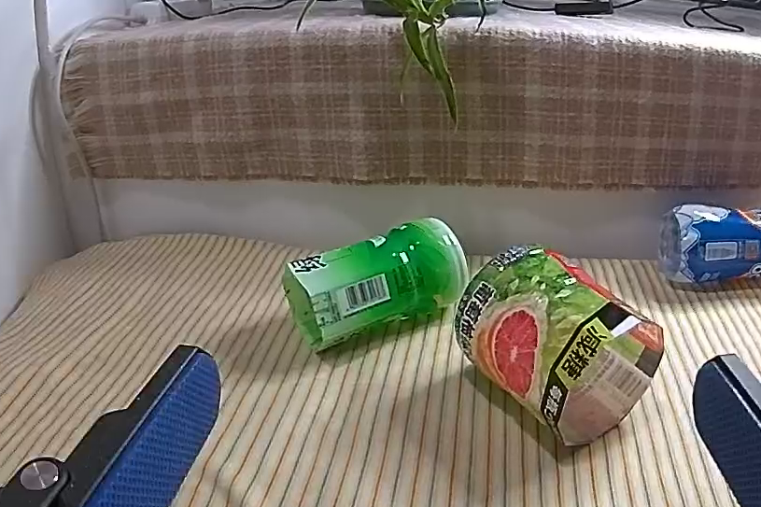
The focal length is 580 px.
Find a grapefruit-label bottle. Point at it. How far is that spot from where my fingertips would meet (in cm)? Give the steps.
Where the fingertips would meet: pixel (449, 346), depth ≈ 13.1 cm
Grapefruit-label bottle: pixel (556, 354), depth ≈ 27.5 cm
Forward = object depth - fingertip depth = 27.5 - 13.1 = 14.4 cm
Right of the fingertips ≈ 5.3 cm
Down from the fingertips ≈ 4.3 cm
Straight-line distance = √(forward² + right² + down²) = √(14.4² + 5.3² + 4.3²) = 15.9 cm
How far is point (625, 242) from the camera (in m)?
0.52
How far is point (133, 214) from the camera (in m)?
0.51
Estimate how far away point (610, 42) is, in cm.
45.4
